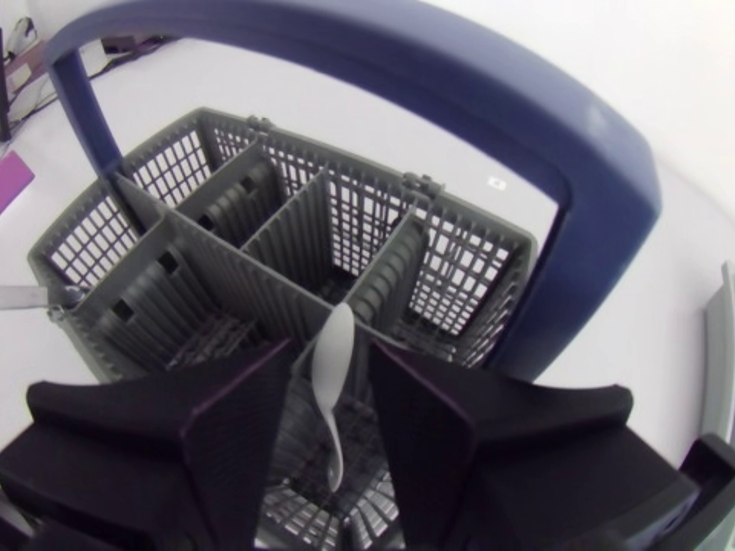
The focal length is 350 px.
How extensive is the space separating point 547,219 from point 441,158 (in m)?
0.128

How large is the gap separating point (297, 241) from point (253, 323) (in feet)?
0.168

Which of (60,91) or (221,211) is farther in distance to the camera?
(221,211)

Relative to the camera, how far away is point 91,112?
4.67 inches

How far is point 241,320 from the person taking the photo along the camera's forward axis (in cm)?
20.4

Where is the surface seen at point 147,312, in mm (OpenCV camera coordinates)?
(-115, 21, 156)

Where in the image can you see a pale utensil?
(334, 361)

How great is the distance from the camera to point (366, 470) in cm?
18.1

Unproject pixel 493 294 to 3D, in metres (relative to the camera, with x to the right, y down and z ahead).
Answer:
(0.062, 0.010, 0.164)

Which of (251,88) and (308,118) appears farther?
(251,88)

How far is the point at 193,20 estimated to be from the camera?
42 mm

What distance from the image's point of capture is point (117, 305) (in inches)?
5.50

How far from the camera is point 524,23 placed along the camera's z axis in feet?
1.266

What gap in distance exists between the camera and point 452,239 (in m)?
0.163

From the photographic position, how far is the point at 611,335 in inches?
9.53

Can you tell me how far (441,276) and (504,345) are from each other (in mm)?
121

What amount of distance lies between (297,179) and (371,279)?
3.39 inches

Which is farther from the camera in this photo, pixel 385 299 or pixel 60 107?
pixel 60 107
